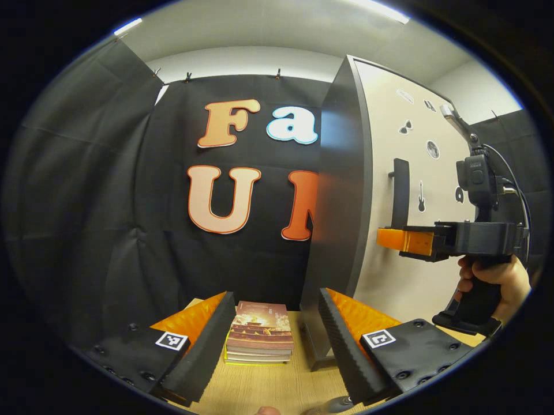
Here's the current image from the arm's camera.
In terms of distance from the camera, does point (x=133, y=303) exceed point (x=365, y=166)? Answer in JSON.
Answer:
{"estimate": true}
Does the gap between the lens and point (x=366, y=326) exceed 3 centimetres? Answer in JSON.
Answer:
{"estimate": true}
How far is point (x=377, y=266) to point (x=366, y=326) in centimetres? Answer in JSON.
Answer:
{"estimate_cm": 22.6}
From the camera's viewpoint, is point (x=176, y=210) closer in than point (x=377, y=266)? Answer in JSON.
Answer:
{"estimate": false}
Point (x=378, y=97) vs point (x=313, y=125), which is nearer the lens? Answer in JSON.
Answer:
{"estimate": "point (x=378, y=97)"}
